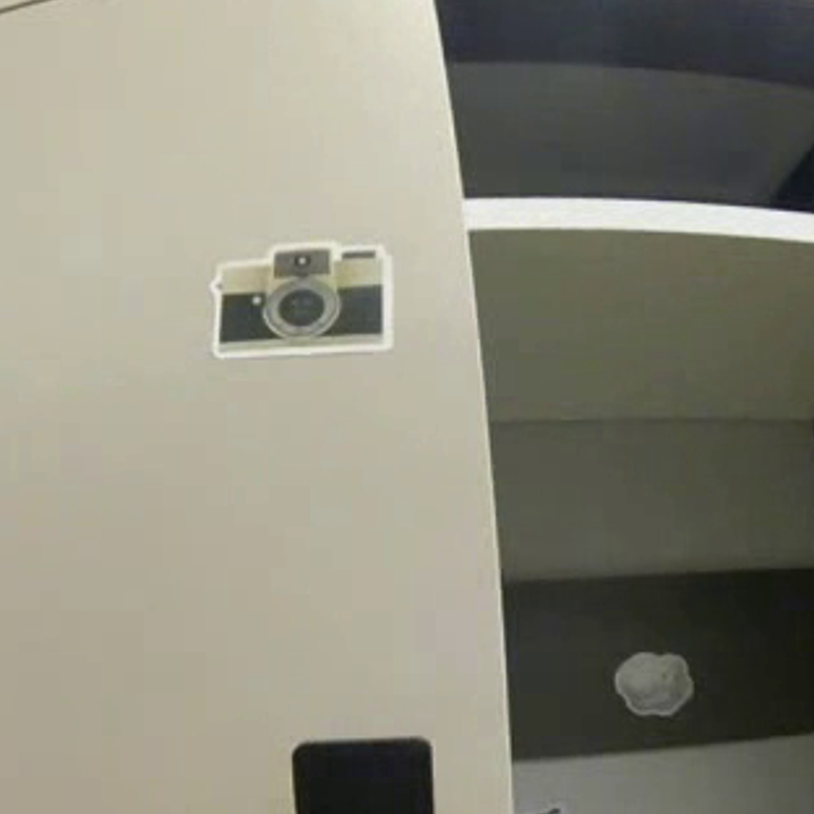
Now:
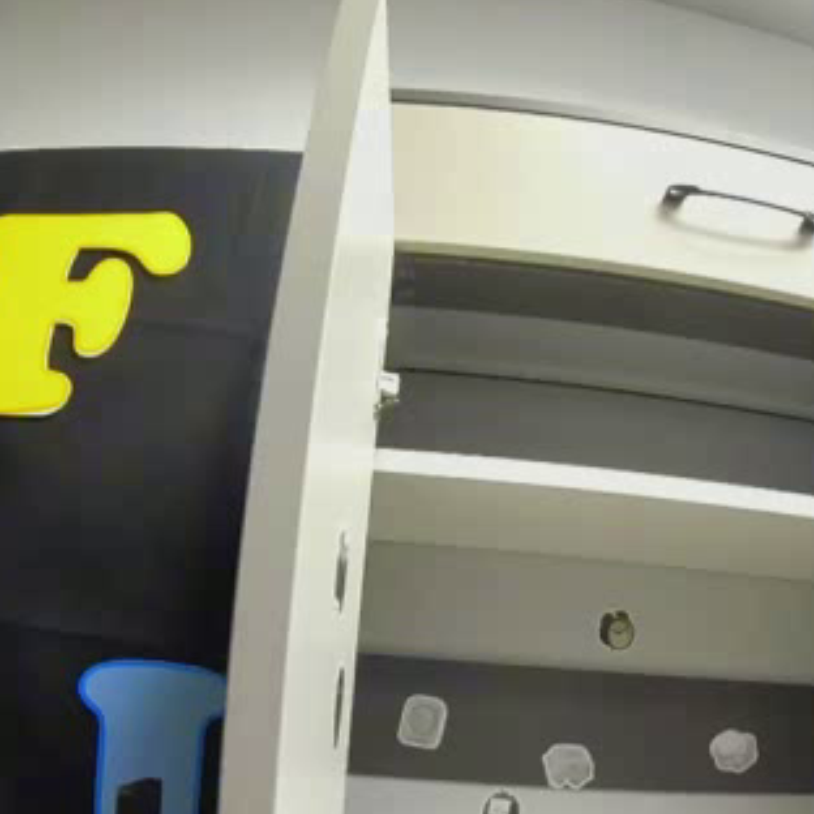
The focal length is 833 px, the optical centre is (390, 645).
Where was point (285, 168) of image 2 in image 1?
hidden
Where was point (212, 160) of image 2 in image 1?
out of view
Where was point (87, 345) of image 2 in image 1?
out of view
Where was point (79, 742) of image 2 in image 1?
out of view
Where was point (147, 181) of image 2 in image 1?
out of view
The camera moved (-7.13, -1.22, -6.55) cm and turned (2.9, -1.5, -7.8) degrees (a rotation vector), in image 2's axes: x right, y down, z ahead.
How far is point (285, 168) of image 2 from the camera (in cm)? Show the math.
Match in image 1: hidden, so can't triangulate
Estimated depth ≈ 34.6 cm
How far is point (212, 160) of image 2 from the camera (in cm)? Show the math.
Match in image 1: out of view, so can't triangulate
Estimated depth ≈ 34.4 cm
